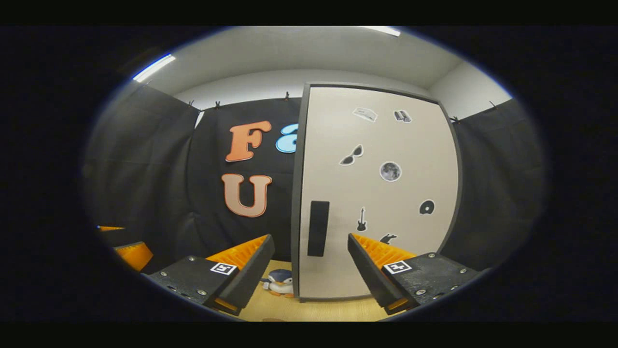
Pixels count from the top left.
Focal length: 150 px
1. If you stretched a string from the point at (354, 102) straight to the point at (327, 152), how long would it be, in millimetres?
Roughly 148 mm
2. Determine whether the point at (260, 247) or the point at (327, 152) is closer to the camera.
The point at (260, 247)
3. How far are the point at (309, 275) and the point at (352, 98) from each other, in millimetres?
Roughly 471 mm
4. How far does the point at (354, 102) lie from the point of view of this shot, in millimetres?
Roughly 253 mm
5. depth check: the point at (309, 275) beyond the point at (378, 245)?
Yes
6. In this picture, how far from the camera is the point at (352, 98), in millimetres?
Roughly 253 mm
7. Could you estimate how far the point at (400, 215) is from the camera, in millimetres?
Roughly 250 mm
